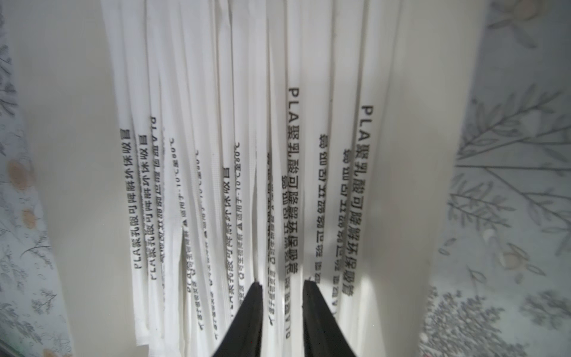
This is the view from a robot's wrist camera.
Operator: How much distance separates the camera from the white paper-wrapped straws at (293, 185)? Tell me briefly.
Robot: About 4.1 inches from the camera.
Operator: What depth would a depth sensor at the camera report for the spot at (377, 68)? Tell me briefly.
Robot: The camera is 3.4 inches from the spot at (377, 68).
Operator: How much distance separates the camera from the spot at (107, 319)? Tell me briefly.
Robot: I'd say 5.5 inches.
